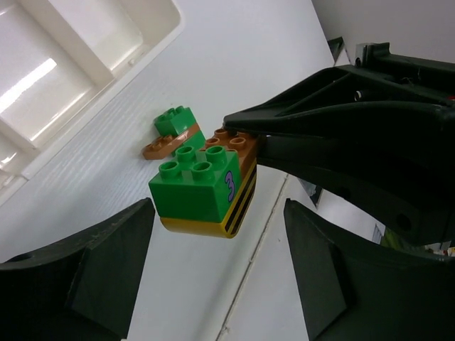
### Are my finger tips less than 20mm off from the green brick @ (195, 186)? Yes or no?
No

